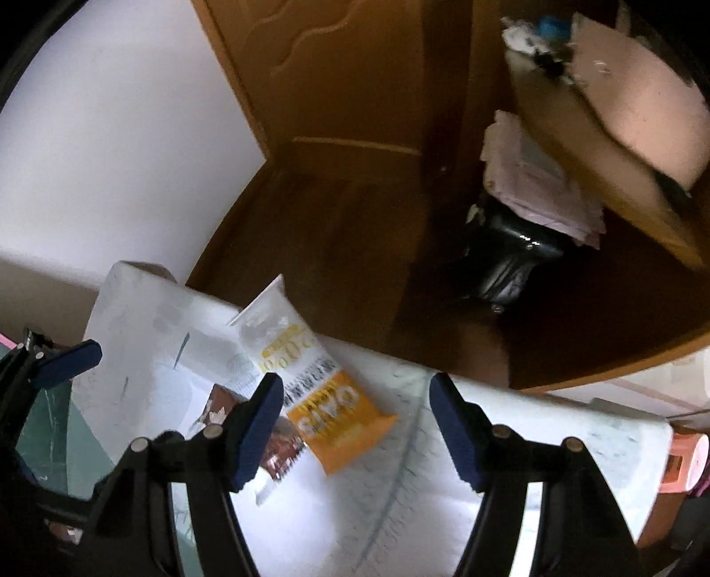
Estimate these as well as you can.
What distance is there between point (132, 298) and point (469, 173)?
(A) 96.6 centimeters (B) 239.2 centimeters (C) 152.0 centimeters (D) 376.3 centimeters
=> (A)
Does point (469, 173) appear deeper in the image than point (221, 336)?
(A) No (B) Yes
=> (B)
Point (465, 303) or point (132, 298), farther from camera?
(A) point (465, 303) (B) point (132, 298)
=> (A)
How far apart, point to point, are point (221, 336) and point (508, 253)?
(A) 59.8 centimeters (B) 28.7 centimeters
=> (A)
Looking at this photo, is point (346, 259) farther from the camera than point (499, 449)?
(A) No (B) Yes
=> (B)
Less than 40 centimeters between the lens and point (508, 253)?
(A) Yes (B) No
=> (B)
